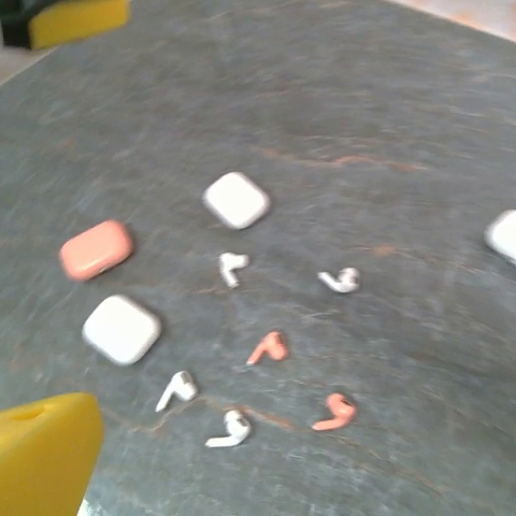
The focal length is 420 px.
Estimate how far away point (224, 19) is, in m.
0.582
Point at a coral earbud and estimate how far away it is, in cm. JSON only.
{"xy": [334, 410], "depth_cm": 30.2}
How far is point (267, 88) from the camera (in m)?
0.500
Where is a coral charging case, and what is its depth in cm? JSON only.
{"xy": [96, 248], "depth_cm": 38.0}
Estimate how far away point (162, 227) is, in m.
0.409
